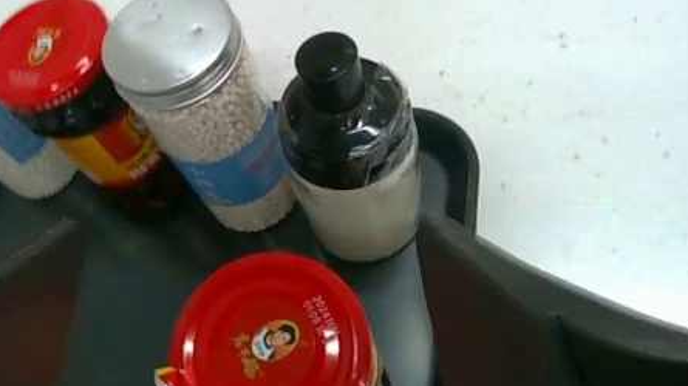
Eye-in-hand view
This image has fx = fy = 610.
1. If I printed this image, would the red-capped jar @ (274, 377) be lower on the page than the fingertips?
yes
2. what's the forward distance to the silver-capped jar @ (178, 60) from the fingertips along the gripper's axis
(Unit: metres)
about 0.102 m
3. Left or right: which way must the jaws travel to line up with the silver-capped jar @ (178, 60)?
left
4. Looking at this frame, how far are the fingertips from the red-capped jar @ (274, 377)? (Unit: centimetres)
about 6.2 cm
